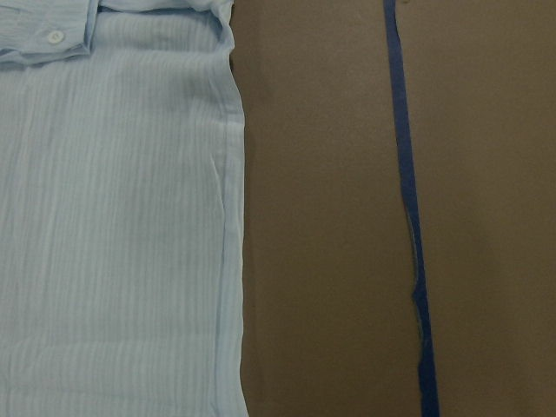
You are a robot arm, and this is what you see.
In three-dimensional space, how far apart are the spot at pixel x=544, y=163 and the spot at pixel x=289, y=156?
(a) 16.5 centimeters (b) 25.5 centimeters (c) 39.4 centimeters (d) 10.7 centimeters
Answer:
(a)
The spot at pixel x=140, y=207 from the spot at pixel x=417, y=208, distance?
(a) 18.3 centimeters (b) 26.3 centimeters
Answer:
(a)
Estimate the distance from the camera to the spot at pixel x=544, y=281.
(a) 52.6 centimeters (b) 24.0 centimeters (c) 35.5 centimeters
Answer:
(b)
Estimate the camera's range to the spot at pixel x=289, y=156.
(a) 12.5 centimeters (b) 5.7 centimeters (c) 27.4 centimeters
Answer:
(c)
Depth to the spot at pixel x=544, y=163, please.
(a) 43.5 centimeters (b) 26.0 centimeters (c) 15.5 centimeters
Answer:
(b)
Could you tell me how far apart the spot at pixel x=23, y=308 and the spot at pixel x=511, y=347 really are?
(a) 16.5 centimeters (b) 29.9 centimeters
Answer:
(b)
